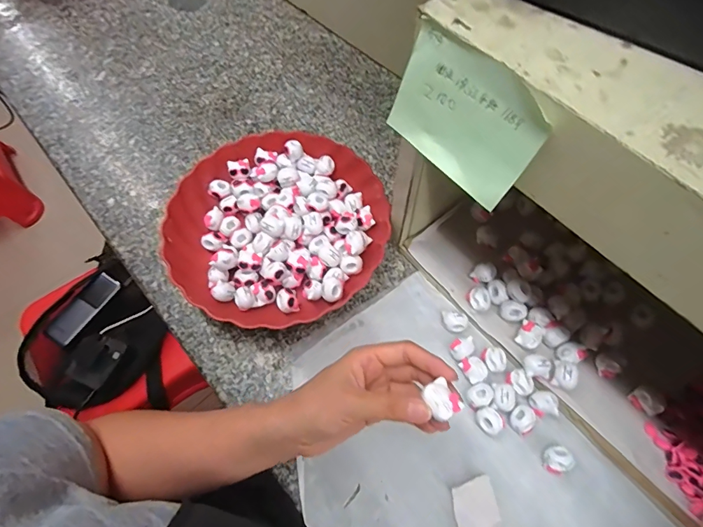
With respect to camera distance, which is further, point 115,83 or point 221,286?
point 115,83

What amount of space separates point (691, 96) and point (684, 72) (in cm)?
1.6

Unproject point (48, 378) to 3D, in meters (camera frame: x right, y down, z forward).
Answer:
(-0.499, 0.189, 0.680)

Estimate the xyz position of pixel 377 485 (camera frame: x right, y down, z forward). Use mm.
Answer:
(24, 200, 372)

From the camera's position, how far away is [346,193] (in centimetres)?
49.9

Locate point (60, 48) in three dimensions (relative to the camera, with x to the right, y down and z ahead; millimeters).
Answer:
(-476, -353, 677)

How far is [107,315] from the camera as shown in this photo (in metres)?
0.698

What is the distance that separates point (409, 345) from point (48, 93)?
0.677 metres

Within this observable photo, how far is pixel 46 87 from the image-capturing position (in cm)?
63.3

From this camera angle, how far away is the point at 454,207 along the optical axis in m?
0.471

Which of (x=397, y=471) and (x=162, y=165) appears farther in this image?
(x=162, y=165)

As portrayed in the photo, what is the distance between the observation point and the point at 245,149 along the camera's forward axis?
507 millimetres

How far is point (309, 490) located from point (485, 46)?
376mm

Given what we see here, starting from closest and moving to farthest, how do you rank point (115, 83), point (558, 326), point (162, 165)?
point (558, 326) → point (162, 165) → point (115, 83)

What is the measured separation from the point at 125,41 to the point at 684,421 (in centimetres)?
89.6

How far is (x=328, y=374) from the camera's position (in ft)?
0.983

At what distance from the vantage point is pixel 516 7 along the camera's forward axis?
0.768 feet

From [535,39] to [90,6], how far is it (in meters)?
0.814

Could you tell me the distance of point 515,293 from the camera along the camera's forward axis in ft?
1.353

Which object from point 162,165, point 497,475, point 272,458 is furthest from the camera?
point 162,165

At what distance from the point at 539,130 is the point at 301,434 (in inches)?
9.49

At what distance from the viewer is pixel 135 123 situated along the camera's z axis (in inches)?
23.26

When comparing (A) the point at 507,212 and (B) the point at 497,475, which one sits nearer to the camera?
(B) the point at 497,475
